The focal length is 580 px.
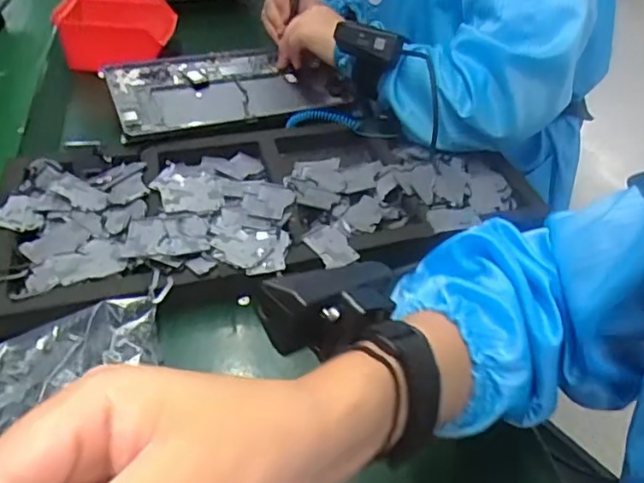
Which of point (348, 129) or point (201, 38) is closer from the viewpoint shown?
point (348, 129)

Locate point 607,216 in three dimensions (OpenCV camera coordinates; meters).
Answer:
(0.158, -0.014, 0.302)

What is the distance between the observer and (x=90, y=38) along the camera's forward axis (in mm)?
802

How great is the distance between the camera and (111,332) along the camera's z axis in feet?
1.495

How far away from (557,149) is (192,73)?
1.671 feet

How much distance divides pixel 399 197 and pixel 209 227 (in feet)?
0.581

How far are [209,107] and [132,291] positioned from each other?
0.957ft

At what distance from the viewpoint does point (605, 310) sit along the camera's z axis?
0.945ft

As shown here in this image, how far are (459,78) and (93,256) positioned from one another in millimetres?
366

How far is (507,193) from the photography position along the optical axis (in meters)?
0.577

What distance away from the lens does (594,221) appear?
30.9cm

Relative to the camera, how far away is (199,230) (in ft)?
1.708

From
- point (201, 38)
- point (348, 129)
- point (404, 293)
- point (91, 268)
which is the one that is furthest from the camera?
point (201, 38)

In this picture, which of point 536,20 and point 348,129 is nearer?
point 536,20

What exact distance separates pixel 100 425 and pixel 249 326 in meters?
0.309

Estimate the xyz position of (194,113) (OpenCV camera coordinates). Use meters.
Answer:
(-0.138, -0.143, 0.688)

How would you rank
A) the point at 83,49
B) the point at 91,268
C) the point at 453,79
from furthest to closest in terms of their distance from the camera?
the point at 83,49 > the point at 453,79 > the point at 91,268

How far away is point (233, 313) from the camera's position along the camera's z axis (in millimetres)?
493

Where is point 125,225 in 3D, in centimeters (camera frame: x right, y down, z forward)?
(-16.5, -1.3, 53.5)

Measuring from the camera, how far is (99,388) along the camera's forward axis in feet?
0.611

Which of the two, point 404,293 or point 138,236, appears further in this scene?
point 138,236

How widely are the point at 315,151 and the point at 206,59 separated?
21.7cm

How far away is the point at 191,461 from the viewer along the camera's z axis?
177 mm
